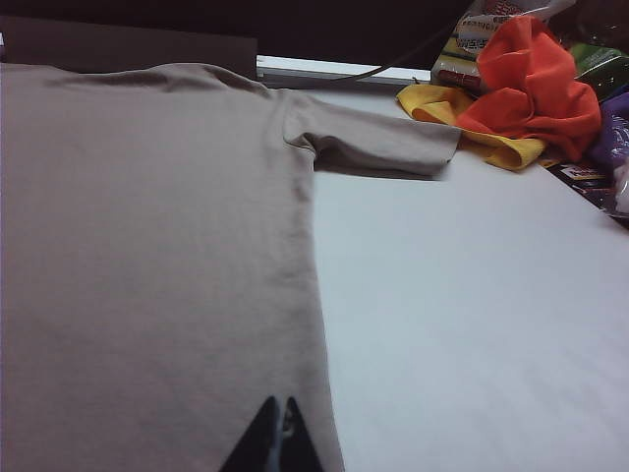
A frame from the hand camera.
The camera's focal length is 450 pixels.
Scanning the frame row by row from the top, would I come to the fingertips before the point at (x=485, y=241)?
No.

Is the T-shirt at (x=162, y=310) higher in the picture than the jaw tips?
Yes.

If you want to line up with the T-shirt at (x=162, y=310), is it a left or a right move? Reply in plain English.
Compared with the jaws, the T-shirt at (x=162, y=310) is off to the left.

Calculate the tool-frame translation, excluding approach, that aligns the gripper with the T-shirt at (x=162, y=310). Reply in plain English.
The alignment correction needed for the T-shirt at (x=162, y=310) in the gripper's own frame is 9.5 cm left and 11.0 cm down.

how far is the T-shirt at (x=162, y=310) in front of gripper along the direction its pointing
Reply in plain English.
Only counting the approach direction, the T-shirt at (x=162, y=310) is forward of the fingertip plane by 15.6 cm.

